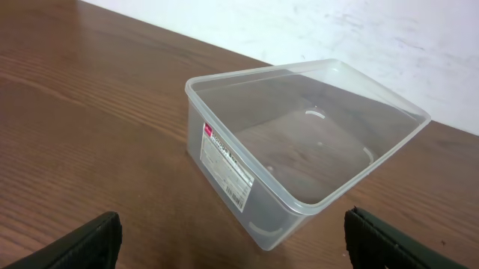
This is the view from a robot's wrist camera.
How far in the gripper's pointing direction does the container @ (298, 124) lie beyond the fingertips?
0.325 metres
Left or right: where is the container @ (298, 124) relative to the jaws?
Right
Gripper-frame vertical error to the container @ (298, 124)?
0.101 metres down
